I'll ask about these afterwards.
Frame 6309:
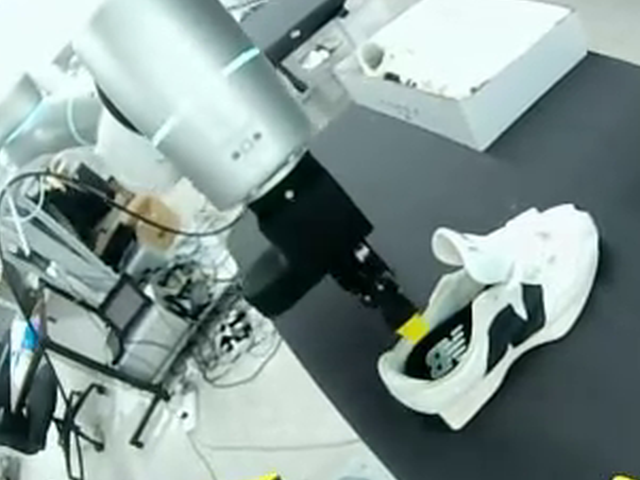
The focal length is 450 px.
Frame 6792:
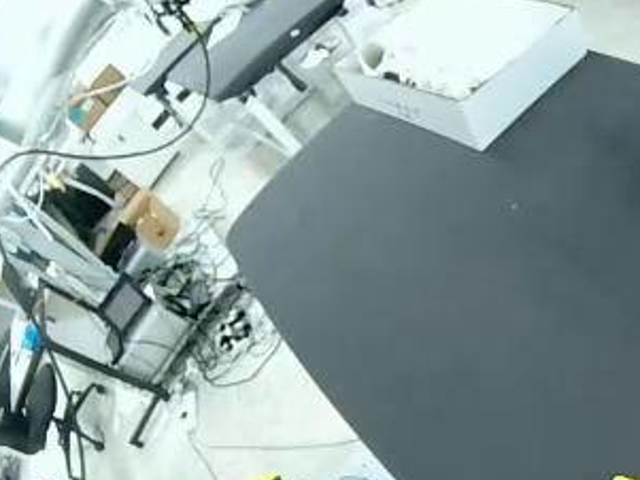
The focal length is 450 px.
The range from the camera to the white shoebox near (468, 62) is 700 millimetres.
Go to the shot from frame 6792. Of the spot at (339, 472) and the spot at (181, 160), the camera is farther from the spot at (181, 160).
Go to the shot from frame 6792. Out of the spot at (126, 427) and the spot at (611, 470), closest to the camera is the spot at (611, 470).
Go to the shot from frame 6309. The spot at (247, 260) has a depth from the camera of 849 millimetres.
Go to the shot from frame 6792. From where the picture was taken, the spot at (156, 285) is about 2185 millimetres away.
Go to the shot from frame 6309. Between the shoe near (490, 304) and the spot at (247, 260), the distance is 546 millimetres.
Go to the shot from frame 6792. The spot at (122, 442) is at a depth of 2225 millimetres.
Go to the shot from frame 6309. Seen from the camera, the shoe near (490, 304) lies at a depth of 389 millimetres.
